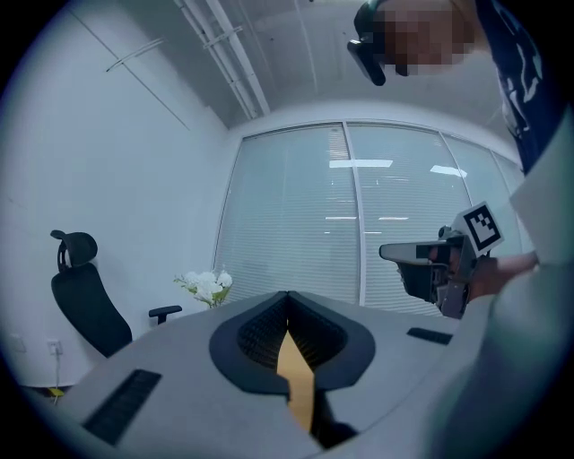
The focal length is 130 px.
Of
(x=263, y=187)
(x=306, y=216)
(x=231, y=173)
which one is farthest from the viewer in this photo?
(x=231, y=173)

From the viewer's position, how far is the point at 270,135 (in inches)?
49.56

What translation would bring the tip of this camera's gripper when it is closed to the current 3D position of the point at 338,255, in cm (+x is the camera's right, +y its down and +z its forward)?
(31.8, 12.7, 69.7)

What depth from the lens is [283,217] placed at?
97.4 cm

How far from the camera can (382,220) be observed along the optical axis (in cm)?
78.0

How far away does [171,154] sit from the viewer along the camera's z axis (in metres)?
0.845

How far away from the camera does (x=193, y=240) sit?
43.15 inches

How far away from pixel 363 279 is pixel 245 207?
1005 millimetres

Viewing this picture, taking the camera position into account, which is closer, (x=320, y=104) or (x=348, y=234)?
(x=348, y=234)

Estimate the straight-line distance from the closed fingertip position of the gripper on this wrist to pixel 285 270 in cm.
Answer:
79.6

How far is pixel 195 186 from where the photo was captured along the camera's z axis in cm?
112.2

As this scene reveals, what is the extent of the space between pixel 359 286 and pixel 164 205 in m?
1.478

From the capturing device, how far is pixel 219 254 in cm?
104.6

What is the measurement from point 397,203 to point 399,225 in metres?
0.162

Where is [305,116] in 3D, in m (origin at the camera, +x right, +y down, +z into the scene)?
(0.204, -1.191, 1.207)

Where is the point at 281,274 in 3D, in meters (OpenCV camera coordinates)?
(-0.034, 0.317, 0.871)

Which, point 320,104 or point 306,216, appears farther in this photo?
point 320,104

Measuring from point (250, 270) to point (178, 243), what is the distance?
0.665 meters

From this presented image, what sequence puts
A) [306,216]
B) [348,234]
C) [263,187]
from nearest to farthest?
[348,234]
[306,216]
[263,187]

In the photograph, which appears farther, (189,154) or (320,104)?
(320,104)

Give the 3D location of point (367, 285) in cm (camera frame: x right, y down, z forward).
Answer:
(48.7, 35.3, 71.0)

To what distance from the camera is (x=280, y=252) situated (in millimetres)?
913

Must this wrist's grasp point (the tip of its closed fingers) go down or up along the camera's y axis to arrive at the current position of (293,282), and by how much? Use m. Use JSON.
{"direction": "down", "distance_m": 0.306}

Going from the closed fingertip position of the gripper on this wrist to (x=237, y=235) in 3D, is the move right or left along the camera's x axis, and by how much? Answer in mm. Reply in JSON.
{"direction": "left", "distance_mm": 399}

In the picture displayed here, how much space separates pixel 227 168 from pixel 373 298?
163.8 cm

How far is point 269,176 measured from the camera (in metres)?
1.110

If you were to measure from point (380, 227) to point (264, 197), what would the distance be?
2.862ft
